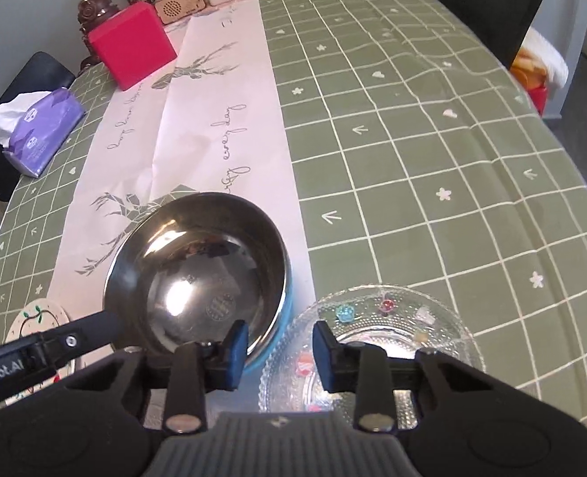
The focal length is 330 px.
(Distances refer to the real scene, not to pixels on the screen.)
The distance from the point at (377, 389) to the point at (180, 21) is eighty-one centimetres.
Seen from the camera, the point at (160, 59) lies at a depth of forty-eight centimetres.
Between the point at (118, 196) and the point at (305, 214), the distance is twenty-two centimetres.
With the point at (436, 193) set to zero depth, the point at (180, 21) sits at thirty-five centimetres.
The z-distance from the camera to the point at (118, 196) is thirty-four centimetres.
From the viewpoint of this photo, the point at (305, 214) is twenty-eight centimetres away.
The range from the camera to the point at (377, 389) is seven centimetres.
